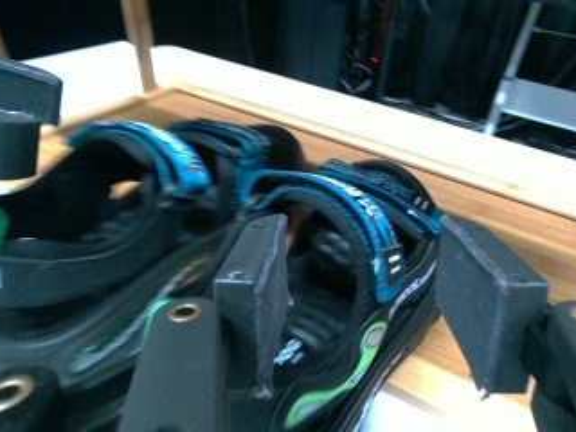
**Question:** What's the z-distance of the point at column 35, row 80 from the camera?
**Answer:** That's 17.6 cm.

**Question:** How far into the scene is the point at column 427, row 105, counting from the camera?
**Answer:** Its depth is about 222.2 cm.

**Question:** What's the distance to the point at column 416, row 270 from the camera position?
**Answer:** Roughly 16.0 cm.

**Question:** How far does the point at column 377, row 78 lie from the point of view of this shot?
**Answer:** The depth is 186.2 cm.

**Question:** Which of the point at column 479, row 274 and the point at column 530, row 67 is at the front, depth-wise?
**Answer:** The point at column 479, row 274, I think.

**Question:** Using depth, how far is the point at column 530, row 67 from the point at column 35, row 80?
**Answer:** 207.6 cm or so.

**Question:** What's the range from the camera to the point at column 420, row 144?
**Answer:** Estimated at 38.9 cm.

